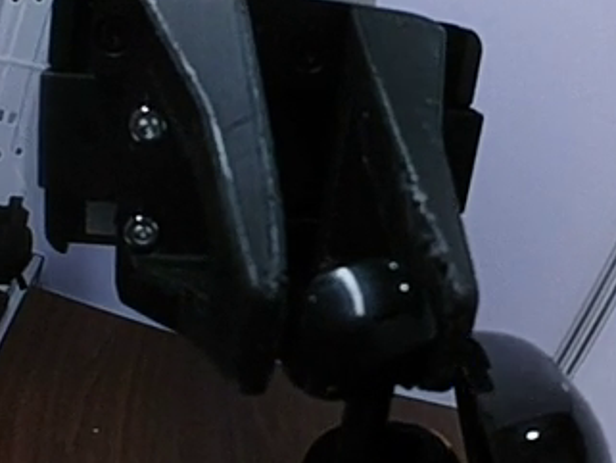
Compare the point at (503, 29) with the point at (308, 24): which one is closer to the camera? The point at (308, 24)
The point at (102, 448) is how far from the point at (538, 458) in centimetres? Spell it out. Forty-eight centimetres
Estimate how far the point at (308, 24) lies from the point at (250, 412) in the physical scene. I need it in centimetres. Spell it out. Fifty-six centimetres
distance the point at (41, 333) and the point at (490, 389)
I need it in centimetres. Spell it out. Fifty-nine centimetres
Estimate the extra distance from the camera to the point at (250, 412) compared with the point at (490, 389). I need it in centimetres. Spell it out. Fifty-five centimetres
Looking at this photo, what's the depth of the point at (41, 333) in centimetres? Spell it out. Sixty centimetres
